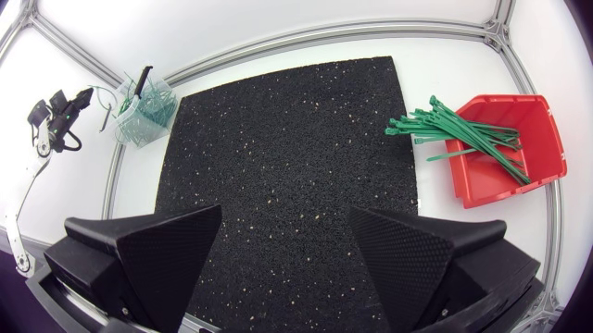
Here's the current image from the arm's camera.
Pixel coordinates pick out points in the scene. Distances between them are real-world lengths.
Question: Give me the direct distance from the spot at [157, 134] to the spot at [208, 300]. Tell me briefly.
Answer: Looks like 49.1 cm.

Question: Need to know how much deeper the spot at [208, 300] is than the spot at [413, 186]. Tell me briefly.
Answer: By about 4.8 cm.

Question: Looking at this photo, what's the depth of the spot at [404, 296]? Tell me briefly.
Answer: Around 5.3 cm.

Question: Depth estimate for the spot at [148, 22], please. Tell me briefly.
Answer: Depth: 42.4 cm.

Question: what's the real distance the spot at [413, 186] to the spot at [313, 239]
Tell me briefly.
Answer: The distance is about 18.4 cm.

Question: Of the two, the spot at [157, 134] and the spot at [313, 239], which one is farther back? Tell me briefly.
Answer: The spot at [157, 134], I'd say.

